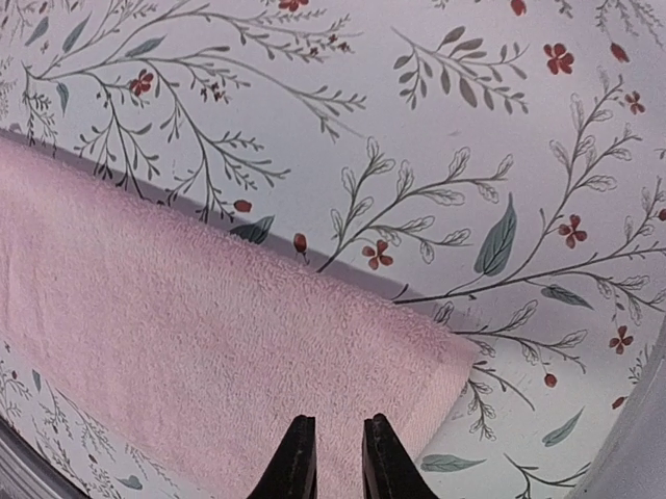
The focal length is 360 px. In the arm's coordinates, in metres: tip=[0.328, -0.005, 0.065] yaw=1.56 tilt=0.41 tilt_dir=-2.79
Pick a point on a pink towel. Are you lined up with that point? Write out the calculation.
Pink towel: at (193, 338)
Where the gripper would land: (358, 359)
Gap right in the picture ≈ -0.082 m
Gap up in the picture ≈ 0.004 m
Picture right, in the arm's axes = (cos(yaw), sin(yaw)) = (cos(1.56), sin(1.56)) = (0.011, 1.000)
Picture up, in the arm's axes = (-sin(yaw), cos(yaw)) = (-1.000, 0.011)
Move = gap right × picture right + gap up × picture up = -0.082 × (0.011, 1.000) + 0.004 × (-1.000, 0.011) = (-0.005, -0.082) m
Target = tip + move = (0.328, -0.005) + (-0.005, -0.082) = (0.323, -0.087) m
Distance to move = √((-0.005)² + (-0.082)²) = 0.082 m
Lined up (within 0.02 m)? 0.082 ≥ 0.02, so no
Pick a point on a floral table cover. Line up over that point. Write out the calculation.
Floral table cover: at (454, 156)
Where the gripper would land: (358, 359)
Gap right in the picture ≈ 0.041 m
Gap up in the picture ≈ 0.085 m
Picture right, in the arm's axes = (cos(yaw), sin(yaw)) = (cos(1.56), sin(1.56)) = (0.011, 1.000)
Picture up, in the arm's axes = (-sin(yaw), cos(yaw)) = (-1.000, 0.011)
Move = gap right × picture right + gap up × picture up = 0.041 × (0.011, 1.000) + 0.085 × (-1.000, 0.011) = (-0.085, 0.042) m
Target = tip + move = (0.328, -0.005) + (-0.085, 0.042) = (0.243, 0.037) m
Distance to move = √((-0.085)² + 0.042²) = 0.095 m
Lined up already (within 0.02 m)? 0.095 ≥ 0.02, so no
